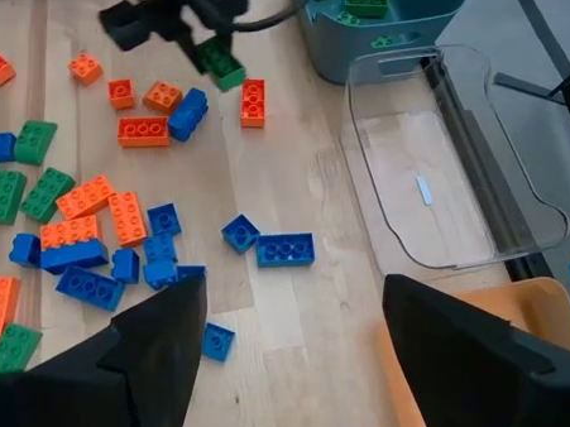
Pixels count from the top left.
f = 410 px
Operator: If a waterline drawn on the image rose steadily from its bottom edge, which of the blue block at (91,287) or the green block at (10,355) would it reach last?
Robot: The blue block.
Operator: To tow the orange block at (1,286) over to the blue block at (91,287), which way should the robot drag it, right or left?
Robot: Right.
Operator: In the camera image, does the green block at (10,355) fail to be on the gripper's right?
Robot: Yes.
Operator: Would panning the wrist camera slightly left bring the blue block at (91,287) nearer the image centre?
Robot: Yes.
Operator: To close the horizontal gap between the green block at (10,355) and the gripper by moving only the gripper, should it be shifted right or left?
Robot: Left.
